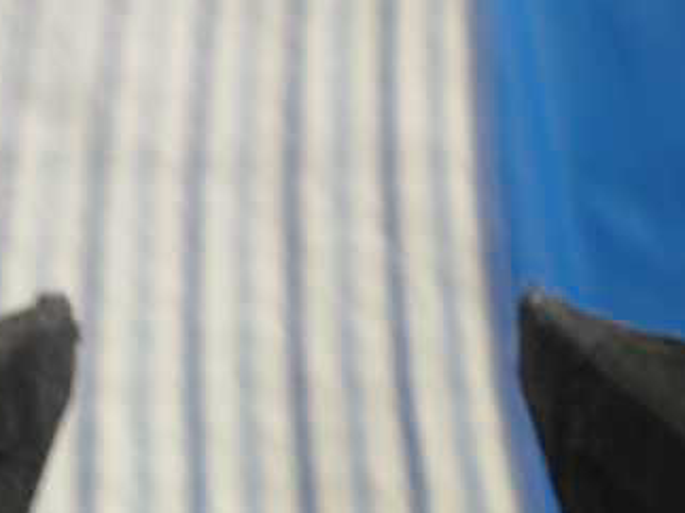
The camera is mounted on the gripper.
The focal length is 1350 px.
> Range to point (x=268, y=365)? Measure in meters. Leave out the unit.
0.35
> What distance is point (x=338, y=77) from the camera at? Measure in meters. Leave out the unit.
0.41
> Tell me the distance from the viewpoint to the towel at pixel (x=162, y=202). Measure in meters. Leave out the unit.
0.38
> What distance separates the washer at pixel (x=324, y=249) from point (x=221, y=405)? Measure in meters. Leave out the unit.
No washer in this image.
